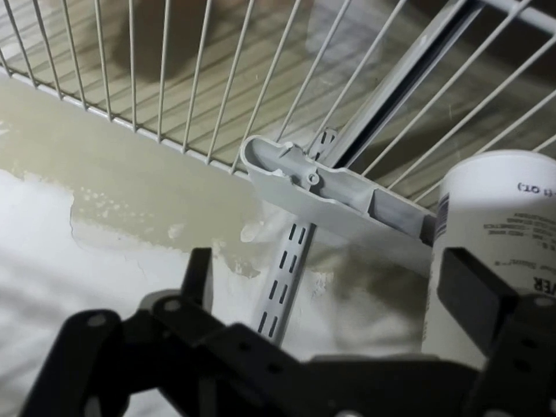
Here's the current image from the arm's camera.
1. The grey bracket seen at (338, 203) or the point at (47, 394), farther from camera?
the grey bracket seen at (338, 203)
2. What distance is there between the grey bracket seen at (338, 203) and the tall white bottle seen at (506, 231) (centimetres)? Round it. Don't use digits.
twelve centimetres
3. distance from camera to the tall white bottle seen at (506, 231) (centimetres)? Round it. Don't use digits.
twenty-five centimetres
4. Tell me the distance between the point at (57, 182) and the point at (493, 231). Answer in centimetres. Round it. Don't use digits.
thirty-five centimetres
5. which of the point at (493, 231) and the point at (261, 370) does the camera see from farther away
the point at (493, 231)
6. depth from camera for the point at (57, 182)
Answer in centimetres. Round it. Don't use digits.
thirty-seven centimetres
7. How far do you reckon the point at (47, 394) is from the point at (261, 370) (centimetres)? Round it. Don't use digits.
four centimetres
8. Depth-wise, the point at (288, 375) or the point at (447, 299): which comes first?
the point at (288, 375)
